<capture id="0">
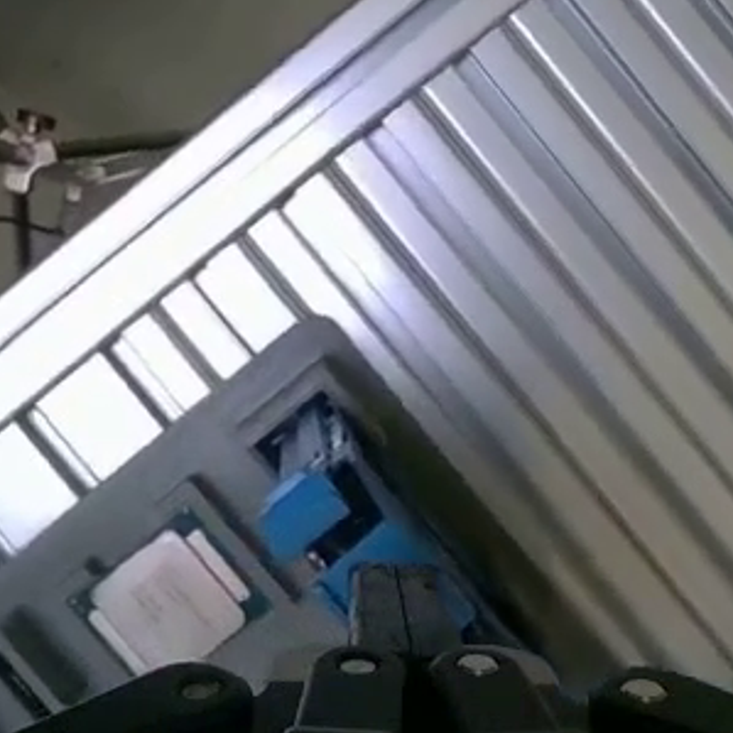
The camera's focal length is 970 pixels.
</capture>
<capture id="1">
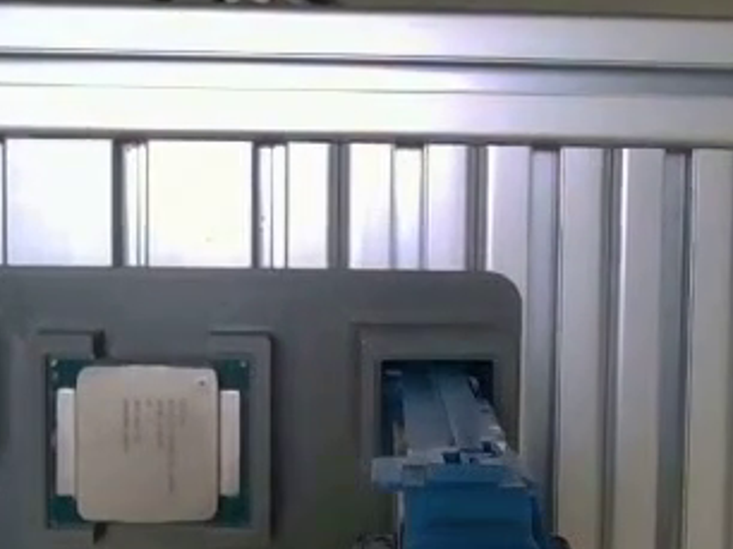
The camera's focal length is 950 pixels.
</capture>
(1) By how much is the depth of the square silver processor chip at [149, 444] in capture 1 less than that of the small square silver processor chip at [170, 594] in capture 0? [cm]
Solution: 7.2
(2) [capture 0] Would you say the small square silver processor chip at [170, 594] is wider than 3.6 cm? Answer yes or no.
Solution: yes
